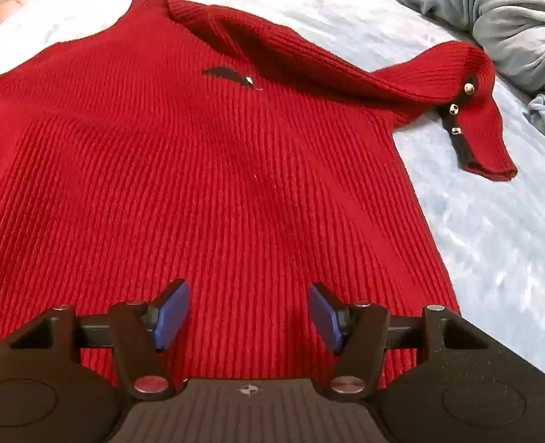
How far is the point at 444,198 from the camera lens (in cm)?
26.5

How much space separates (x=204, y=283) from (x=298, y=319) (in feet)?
0.183

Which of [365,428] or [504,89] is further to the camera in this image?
[504,89]

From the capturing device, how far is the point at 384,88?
280 millimetres

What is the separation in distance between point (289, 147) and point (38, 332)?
0.637ft

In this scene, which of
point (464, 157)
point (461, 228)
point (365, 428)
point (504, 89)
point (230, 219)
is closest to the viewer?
point (365, 428)

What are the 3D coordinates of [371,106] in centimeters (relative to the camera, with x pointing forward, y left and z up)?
(29.5, -9.5, 10.8)

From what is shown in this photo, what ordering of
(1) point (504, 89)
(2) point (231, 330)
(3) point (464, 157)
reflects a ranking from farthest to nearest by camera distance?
(1) point (504, 89) > (3) point (464, 157) > (2) point (231, 330)

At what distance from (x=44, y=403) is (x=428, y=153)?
1.102 ft

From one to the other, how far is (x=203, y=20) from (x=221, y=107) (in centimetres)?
15.4

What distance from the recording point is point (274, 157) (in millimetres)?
225

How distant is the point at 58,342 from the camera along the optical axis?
0.218ft

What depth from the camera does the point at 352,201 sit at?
229 mm

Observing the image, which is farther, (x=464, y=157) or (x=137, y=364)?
(x=464, y=157)

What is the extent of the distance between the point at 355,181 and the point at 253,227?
9.0cm

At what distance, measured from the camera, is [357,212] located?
21.8 centimetres

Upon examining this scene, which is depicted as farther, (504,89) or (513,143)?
(504,89)

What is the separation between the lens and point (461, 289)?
0.215 meters

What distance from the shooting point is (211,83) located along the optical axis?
0.271m

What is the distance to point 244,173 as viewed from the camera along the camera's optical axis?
0.224 meters

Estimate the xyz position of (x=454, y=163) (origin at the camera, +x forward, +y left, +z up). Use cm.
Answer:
(29.7, -18.4, 5.6)

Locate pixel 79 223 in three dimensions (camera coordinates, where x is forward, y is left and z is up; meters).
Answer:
(0.186, 0.121, -0.002)

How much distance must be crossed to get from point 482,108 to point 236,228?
1.090 ft
